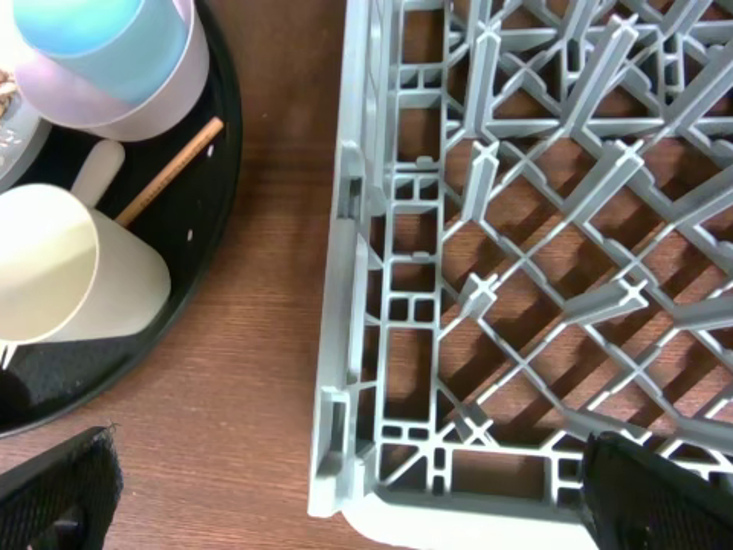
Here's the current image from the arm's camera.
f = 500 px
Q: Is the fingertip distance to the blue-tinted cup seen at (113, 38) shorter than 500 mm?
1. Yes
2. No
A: 1
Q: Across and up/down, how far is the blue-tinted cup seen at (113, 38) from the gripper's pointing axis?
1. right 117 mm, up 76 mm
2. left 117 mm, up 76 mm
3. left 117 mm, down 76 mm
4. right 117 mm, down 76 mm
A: 2
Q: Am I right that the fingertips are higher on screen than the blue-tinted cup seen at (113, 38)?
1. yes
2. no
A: 2
